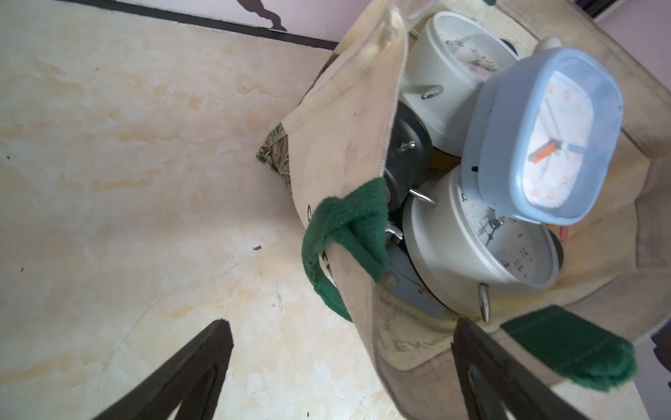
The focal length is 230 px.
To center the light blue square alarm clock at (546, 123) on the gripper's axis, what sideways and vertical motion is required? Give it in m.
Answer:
To center the light blue square alarm clock at (546, 123) on the tool axis, the gripper moves 0.125 m to the right and 0.064 m up.
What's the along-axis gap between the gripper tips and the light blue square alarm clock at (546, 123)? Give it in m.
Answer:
The fingertips would come level with the light blue square alarm clock at (546, 123) after a forward move of 0.082 m.
